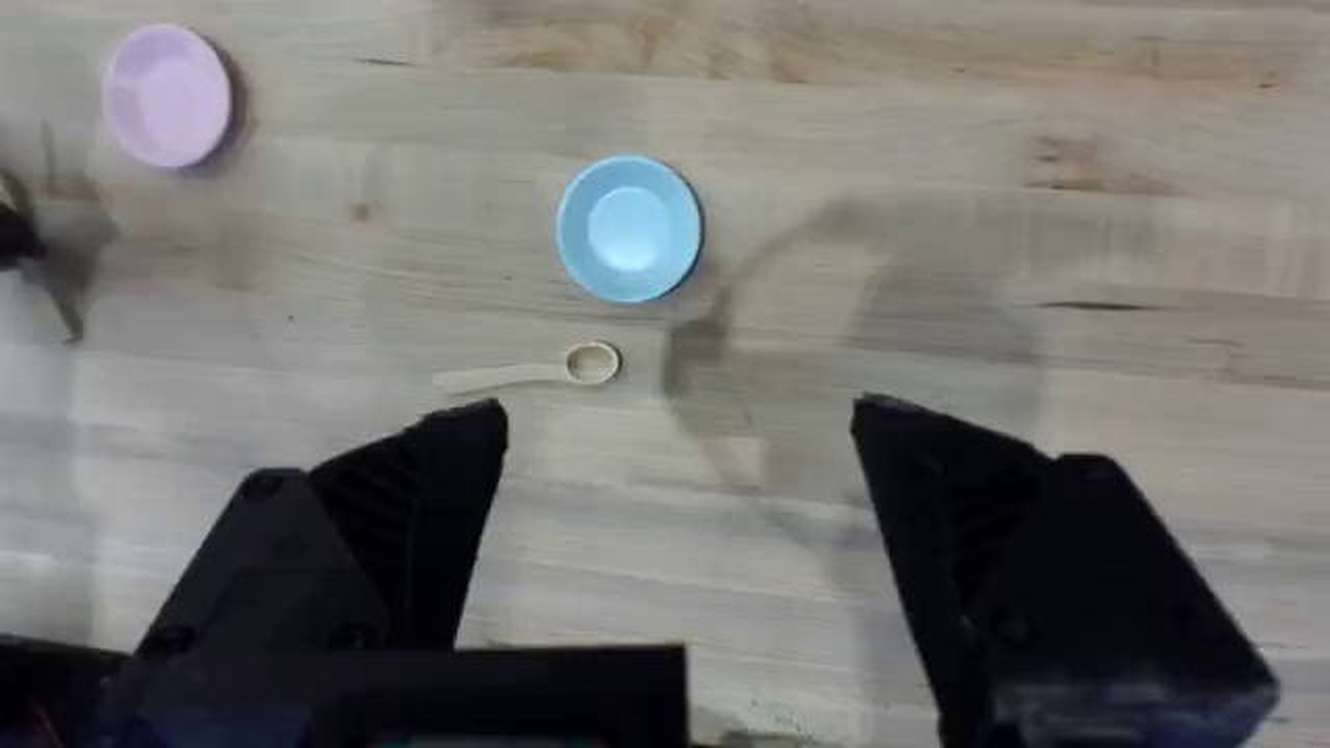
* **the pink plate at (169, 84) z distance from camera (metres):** 0.438
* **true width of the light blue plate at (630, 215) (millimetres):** 79
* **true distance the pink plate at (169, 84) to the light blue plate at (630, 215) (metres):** 0.280
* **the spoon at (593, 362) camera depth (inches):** 17.0
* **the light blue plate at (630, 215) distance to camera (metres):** 0.415
